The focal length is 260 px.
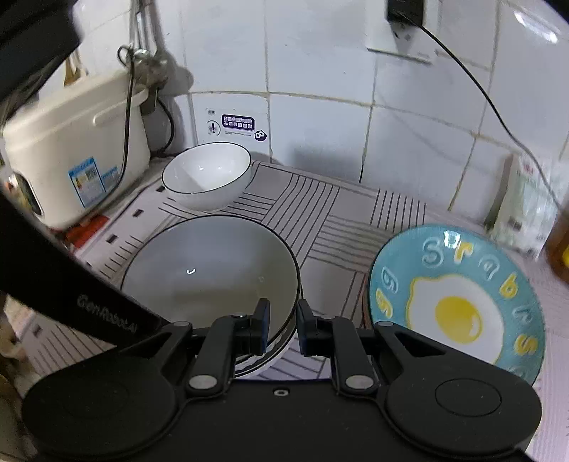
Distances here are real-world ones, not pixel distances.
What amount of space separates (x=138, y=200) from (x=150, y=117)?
0.633ft

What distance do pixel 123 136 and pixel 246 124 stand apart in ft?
0.645

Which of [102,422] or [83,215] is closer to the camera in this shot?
[102,422]

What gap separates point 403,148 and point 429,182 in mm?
64

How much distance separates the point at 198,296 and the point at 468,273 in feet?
0.860

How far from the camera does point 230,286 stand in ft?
0.594

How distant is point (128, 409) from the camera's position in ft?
0.138

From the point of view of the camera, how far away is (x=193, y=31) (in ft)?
0.962

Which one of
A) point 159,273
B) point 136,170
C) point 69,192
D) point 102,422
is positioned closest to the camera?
point 102,422

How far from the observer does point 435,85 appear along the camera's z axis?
0.779 ft

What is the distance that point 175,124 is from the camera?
1.439ft

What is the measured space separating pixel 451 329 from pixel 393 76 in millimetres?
290

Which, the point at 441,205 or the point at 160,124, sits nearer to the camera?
the point at 441,205

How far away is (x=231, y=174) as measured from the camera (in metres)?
0.355

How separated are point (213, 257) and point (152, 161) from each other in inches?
15.35

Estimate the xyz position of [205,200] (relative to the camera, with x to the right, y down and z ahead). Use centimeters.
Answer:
(-8.5, -5.2, 29.1)

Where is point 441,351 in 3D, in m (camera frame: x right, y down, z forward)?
(0.051, 0.033, 0.067)

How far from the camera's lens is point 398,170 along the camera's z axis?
343 mm

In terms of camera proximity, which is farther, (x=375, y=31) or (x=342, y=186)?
(x=342, y=186)

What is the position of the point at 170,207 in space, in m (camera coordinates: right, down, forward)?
(-0.155, -0.056, 0.351)

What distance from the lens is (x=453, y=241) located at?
24.0 centimetres

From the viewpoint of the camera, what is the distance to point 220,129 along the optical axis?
41.2 centimetres

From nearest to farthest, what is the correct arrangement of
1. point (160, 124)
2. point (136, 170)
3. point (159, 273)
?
point (159, 273) → point (136, 170) → point (160, 124)
